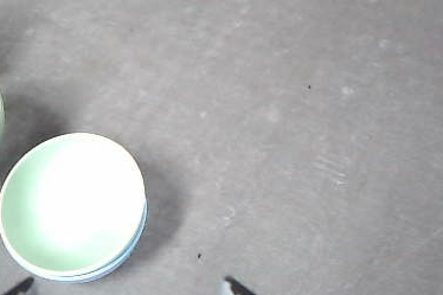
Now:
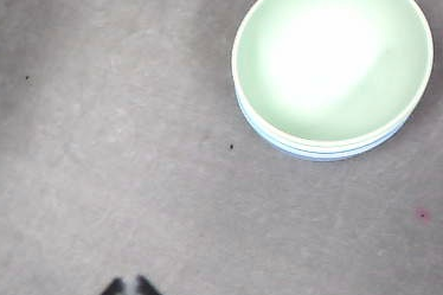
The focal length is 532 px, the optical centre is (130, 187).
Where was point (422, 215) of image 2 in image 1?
out of view
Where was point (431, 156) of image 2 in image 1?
[375, 281]
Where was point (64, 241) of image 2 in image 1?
out of view
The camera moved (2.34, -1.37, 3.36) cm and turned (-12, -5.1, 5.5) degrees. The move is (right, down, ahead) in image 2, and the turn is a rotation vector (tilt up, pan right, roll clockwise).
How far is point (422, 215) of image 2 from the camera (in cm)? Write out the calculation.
Same point in image 1: out of view, so can't triangulate
Depth ≈ 42.1 cm
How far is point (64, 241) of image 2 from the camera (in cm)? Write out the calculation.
Same point in image 1: out of view, so can't triangulate
Depth ≈ 47.7 cm
